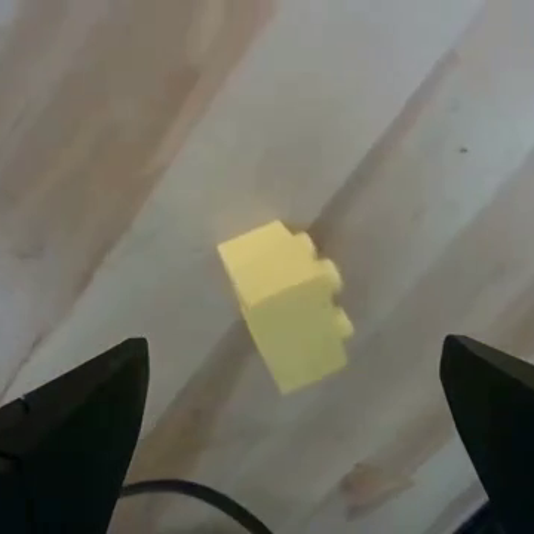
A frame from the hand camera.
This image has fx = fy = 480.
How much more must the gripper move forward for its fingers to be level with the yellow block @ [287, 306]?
Still 0.007 meters.
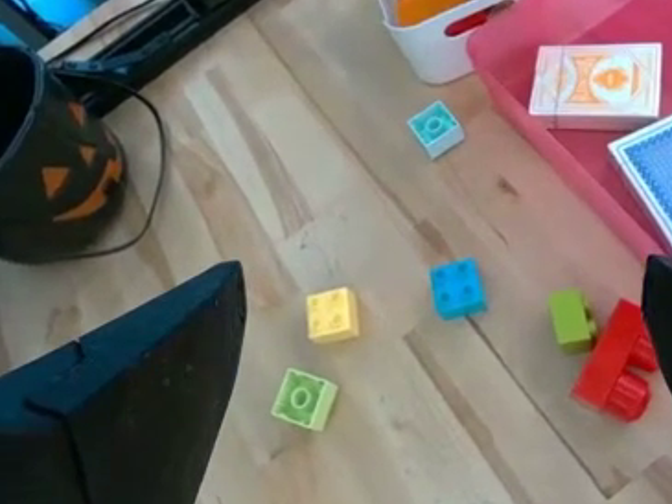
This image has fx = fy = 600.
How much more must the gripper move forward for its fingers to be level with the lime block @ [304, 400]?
Still 0.236 meters.
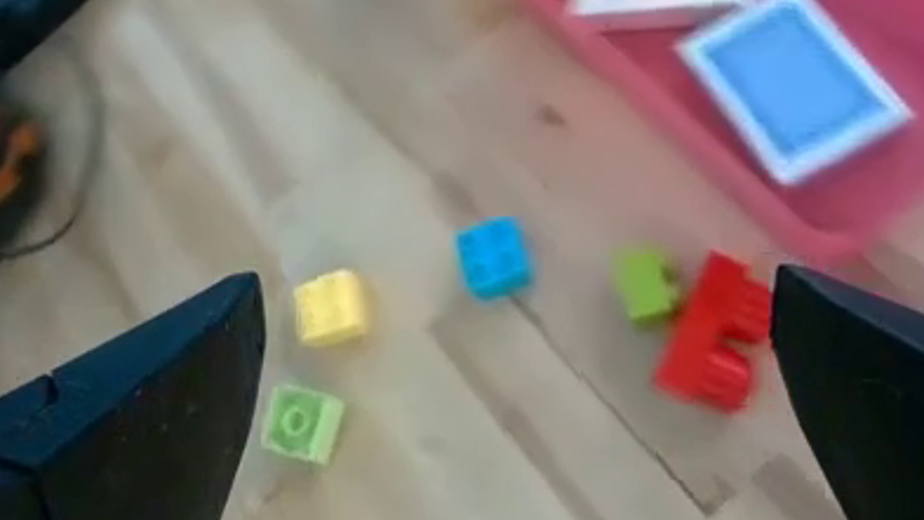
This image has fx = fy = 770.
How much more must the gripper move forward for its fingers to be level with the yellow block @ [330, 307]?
Still 0.260 meters.
